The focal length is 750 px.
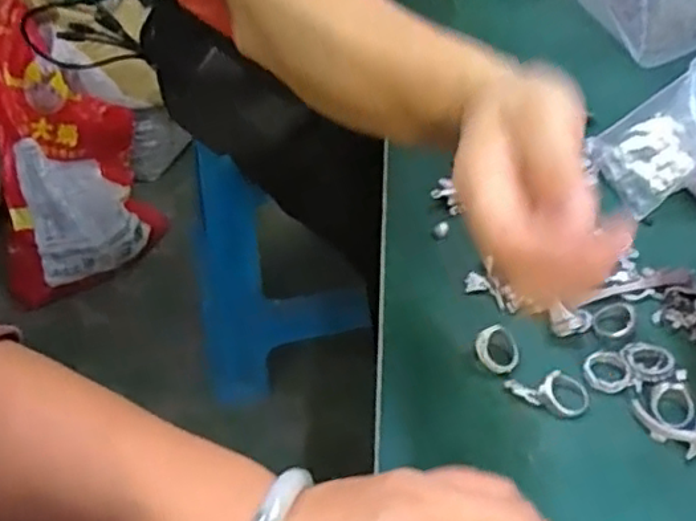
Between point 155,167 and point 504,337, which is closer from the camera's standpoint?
point 504,337

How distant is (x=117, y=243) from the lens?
57.77 inches

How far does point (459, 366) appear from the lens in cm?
42.1

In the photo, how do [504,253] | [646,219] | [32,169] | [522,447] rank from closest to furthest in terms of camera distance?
[504,253]
[522,447]
[646,219]
[32,169]

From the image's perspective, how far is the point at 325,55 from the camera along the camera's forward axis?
42.2 cm

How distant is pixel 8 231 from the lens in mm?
1458

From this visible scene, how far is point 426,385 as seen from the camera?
409 mm

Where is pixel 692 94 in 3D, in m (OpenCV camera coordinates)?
(0.237, -0.114, 0.523)

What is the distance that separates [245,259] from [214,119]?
355 mm

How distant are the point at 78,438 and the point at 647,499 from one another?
0.853 feet

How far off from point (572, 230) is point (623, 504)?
149 millimetres

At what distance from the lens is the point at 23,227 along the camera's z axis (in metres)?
1.434

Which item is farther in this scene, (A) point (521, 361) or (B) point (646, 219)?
(B) point (646, 219)

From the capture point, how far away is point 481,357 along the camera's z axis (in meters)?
0.412

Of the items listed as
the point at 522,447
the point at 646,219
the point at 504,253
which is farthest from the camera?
the point at 646,219

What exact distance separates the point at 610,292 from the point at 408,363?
13.5cm

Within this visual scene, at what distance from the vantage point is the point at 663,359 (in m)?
0.410

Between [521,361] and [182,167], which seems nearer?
[521,361]

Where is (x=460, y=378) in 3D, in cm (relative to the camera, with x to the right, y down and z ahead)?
(6.2, 6.5, 41.4)

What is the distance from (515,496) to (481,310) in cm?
18.1

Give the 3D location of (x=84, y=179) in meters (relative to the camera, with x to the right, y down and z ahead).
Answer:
(-0.549, -0.168, 1.540)

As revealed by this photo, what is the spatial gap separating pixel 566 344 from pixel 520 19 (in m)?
0.436

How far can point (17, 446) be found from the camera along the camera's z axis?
11.44 inches
